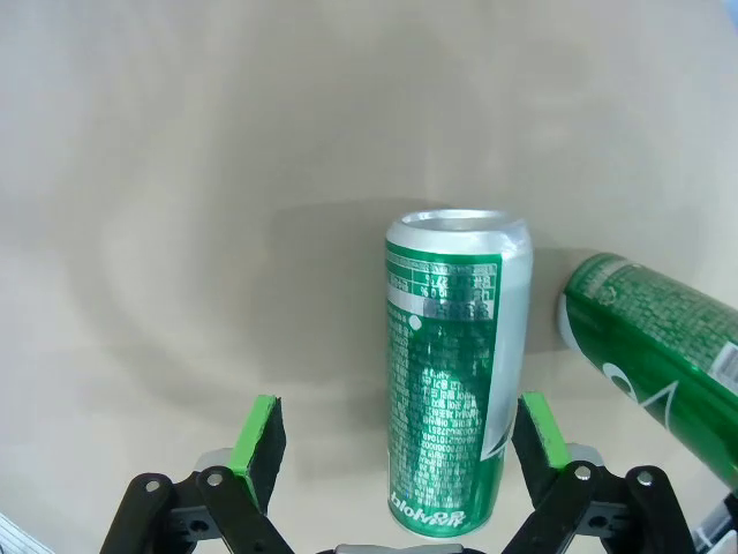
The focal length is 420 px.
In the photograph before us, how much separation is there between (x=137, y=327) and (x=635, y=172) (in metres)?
0.244

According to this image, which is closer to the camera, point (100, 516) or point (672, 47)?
point (672, 47)

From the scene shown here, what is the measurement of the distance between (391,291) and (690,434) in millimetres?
114

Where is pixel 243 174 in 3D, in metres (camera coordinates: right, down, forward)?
(-0.046, -0.041, 0.148)

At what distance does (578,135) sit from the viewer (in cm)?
16.4

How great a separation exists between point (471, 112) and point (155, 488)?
0.166 meters

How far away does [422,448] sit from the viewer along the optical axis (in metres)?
0.147

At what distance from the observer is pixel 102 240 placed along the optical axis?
146 mm

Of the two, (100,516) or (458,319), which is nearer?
(458,319)

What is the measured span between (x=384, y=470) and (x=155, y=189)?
0.559 ft

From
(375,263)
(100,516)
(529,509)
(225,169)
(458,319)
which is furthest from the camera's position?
(529,509)

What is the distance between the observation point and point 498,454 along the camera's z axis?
15.0cm

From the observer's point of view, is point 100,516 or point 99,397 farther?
point 100,516

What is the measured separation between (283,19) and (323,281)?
0.342 feet

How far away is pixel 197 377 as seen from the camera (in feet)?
0.558

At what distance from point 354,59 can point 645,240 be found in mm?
169

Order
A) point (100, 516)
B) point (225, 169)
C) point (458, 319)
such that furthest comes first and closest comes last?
point (100, 516)
point (225, 169)
point (458, 319)

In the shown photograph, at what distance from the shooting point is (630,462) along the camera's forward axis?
0.243m

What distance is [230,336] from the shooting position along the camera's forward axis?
16.7 cm

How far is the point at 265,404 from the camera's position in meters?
0.124

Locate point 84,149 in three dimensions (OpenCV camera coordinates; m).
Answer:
(-0.112, -0.054, 0.133)

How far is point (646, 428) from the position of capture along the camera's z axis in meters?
0.234

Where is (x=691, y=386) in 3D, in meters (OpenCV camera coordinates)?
(0.103, 0.032, 0.102)
